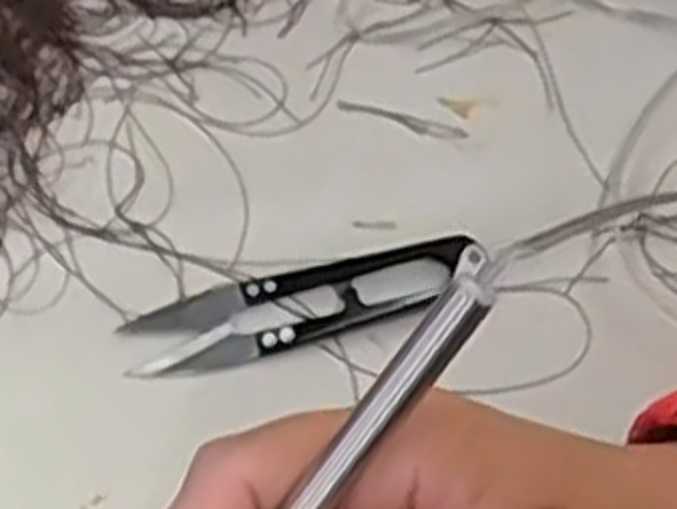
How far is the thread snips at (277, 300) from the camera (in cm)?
35.3
